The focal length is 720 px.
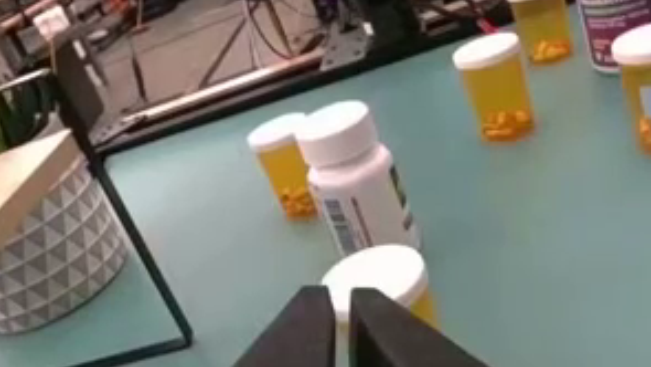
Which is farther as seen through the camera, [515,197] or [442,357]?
[515,197]

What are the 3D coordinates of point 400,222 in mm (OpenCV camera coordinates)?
(42, 22, 412)

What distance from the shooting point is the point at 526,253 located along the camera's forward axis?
1.304 ft

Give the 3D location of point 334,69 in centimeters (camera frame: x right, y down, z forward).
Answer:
(0.8, -12.4, 78.4)

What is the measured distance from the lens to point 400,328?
0.089 metres

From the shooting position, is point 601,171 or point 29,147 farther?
point 601,171

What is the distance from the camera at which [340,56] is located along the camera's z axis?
2.612 feet

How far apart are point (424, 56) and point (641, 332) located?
1.546 ft

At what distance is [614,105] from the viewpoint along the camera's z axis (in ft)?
1.666

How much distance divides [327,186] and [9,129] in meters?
0.260

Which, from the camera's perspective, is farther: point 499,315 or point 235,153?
point 235,153

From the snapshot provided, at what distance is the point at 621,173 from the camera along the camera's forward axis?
434mm

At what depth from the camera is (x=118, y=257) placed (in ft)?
1.795

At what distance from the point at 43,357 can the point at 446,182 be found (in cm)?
30.3

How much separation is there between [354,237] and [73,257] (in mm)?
228

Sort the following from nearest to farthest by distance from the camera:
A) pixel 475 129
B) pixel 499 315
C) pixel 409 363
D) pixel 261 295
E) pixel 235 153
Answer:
pixel 409 363, pixel 499 315, pixel 261 295, pixel 475 129, pixel 235 153

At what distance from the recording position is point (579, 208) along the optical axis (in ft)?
1.366

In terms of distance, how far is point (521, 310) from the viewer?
35.6 cm

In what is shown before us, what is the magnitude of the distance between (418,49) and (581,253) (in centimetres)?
42.9

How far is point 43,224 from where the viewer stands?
491 millimetres

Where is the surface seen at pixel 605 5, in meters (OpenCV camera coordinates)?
(0.201, -0.128, 0.530)

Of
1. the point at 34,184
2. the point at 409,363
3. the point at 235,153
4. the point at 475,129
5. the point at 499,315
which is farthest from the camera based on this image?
the point at 235,153

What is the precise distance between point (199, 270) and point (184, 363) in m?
0.103
